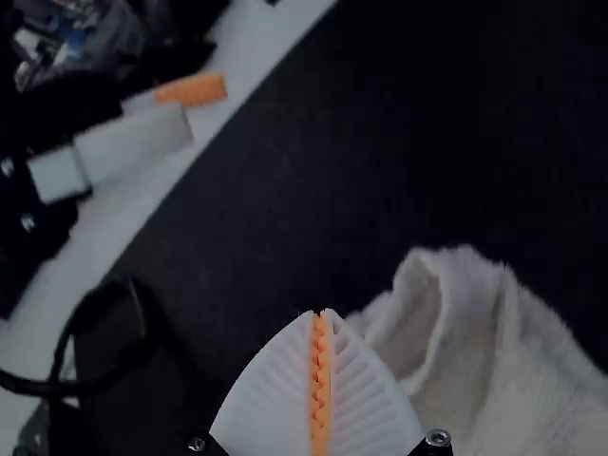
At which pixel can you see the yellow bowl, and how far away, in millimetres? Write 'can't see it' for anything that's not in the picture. can't see it
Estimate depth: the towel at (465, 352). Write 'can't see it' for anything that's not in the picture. 202 millimeters.
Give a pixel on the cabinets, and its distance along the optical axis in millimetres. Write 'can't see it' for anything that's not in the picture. can't see it
